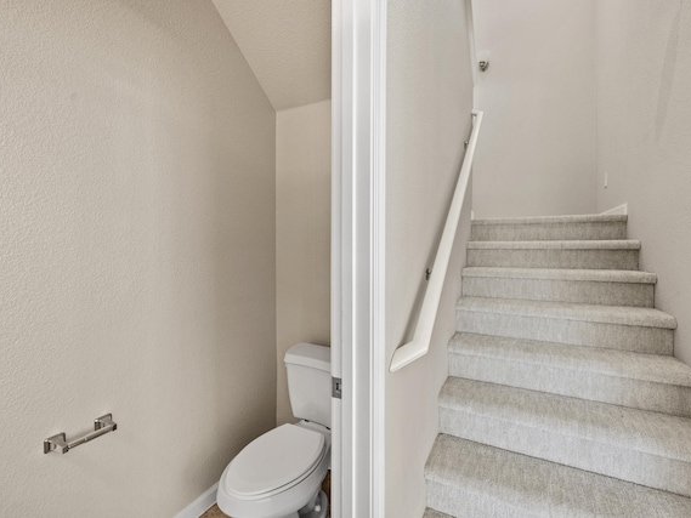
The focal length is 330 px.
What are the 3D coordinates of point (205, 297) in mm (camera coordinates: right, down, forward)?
(-686, 191, 1668)

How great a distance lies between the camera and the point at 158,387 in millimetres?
1459

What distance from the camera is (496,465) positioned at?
1.24 m

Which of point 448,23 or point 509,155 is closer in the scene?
point 448,23

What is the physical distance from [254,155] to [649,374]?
2.10 m

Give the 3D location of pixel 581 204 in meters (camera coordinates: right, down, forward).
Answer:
(2.11, -0.49, 2.91)

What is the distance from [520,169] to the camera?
320 centimetres

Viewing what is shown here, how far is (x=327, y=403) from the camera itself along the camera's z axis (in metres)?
1.74

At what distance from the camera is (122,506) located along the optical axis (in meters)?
1.32

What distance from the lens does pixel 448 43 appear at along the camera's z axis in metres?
1.54

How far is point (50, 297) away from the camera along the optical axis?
114cm

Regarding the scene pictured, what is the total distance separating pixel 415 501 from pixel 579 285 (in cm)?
131

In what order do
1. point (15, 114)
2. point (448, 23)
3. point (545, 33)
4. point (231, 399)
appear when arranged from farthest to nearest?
point (545, 33), point (231, 399), point (448, 23), point (15, 114)

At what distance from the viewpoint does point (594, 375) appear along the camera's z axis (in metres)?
1.33

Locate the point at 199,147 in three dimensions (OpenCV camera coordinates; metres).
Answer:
(-0.70, -0.54, 1.63)

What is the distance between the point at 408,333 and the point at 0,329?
124 centimetres

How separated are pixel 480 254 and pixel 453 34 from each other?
1225mm

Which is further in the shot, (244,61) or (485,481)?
(244,61)

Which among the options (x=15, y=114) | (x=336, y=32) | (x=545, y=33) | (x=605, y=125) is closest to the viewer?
(x=336, y=32)

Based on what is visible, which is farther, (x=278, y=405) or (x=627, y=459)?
(x=278, y=405)

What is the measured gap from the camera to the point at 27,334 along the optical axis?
1.08 metres

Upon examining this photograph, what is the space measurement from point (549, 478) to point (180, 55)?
7.48 feet

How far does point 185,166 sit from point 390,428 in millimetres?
1407
